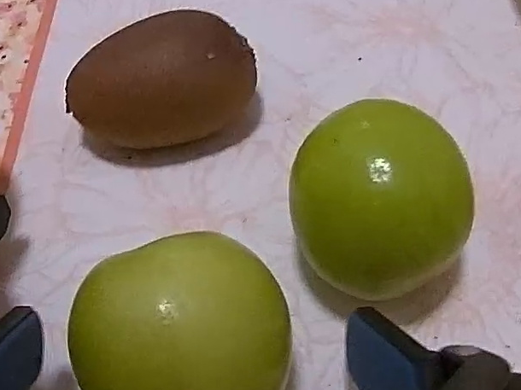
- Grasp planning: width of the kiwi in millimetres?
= 46
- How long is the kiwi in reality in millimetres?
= 67
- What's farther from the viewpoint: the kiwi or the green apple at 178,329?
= kiwi
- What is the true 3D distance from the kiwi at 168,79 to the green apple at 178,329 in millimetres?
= 109
